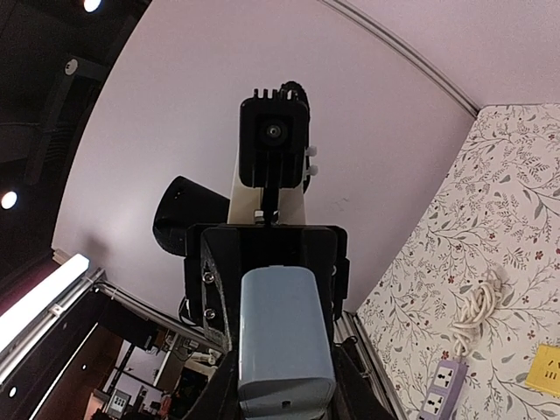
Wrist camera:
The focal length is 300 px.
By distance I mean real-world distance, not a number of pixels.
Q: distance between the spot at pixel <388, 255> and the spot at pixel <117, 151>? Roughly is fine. about 82 cm
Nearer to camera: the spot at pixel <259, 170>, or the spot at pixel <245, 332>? the spot at pixel <245, 332>
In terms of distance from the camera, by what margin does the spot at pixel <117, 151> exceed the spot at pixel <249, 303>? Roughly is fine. about 62 cm
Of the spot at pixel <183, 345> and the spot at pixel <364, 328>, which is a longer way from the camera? the spot at pixel <183, 345>
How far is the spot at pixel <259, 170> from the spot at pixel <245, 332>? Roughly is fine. about 10 cm
